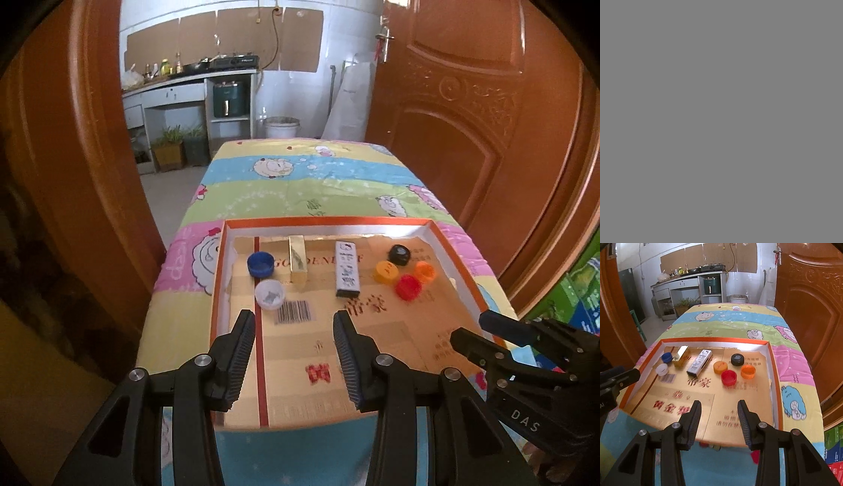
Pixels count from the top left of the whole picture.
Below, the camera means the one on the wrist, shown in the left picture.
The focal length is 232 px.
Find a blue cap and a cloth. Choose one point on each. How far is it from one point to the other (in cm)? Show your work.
Blue cap: at (260, 264), depth ≈ 25.3 cm
Cloth: at (307, 180), depth ≈ 42.2 cm
Offset in the image plane ≈ 16.5 cm
Depth offset = 42.2 - 25.3 = 16.9 cm
Total distance = sqrt(offset in the image plane^2 + depth offset^2) = sqrt(16.5^2 + 16.9^2) = 23.6 cm
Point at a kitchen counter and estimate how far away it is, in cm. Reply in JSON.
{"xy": [187, 86], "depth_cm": 112.2}
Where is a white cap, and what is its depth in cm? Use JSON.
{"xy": [269, 294], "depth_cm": 22.6}
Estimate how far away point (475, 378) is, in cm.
16.8
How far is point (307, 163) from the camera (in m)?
0.477
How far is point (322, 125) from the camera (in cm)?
189.4
